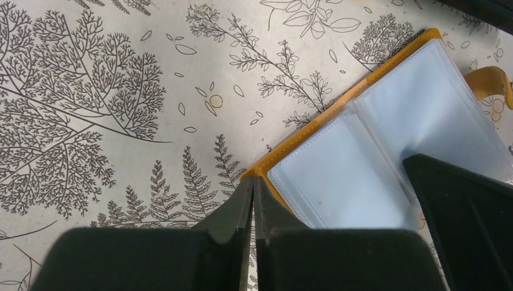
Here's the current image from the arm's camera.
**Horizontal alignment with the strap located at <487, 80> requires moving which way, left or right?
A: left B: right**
B

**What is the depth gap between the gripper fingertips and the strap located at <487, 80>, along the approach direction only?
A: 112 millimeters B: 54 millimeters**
B

